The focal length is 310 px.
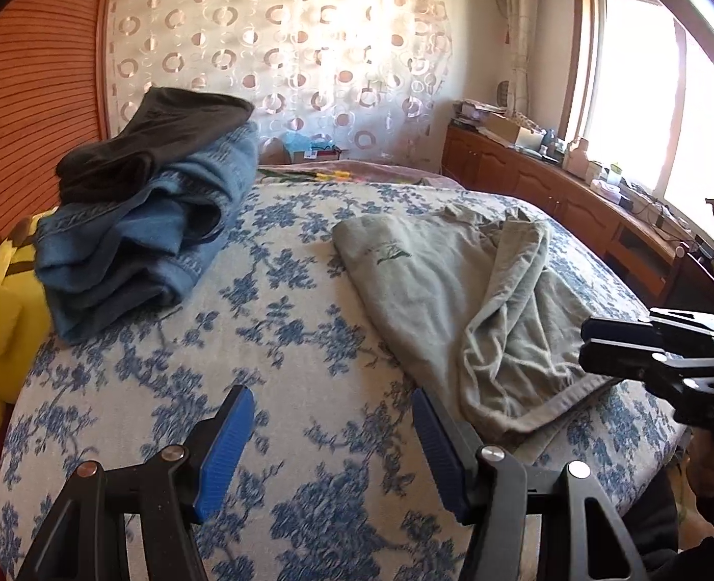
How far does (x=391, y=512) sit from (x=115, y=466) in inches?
5.59

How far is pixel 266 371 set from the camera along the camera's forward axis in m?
0.175

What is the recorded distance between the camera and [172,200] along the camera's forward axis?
0.594ft

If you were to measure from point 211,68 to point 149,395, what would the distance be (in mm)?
2079

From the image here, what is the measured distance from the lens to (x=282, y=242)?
11.50 inches

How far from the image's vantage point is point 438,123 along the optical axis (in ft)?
6.792

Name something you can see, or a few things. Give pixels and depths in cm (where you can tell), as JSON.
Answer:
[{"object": "yellow plush toy", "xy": [4, 309]}, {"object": "dark garment", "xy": [152, 135], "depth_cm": 19.2}, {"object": "grey-green pants", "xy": [448, 299], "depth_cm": 23.9}, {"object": "blue-flowered bedspread", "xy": [290, 329], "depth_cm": 20.4}]

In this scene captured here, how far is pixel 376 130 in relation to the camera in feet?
6.573

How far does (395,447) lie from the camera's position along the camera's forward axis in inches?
5.81

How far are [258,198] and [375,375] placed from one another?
0.288m

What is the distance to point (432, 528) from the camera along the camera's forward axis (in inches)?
4.46

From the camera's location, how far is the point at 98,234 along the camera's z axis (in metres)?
0.150

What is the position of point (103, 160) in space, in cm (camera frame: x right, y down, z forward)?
(-18.0, -10.0, 15.9)

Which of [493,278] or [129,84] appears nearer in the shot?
[493,278]

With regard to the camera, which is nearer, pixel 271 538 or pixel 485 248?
pixel 271 538

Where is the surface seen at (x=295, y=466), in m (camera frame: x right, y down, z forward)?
(-0.029, 0.084, 0.132)

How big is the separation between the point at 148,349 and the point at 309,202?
263mm
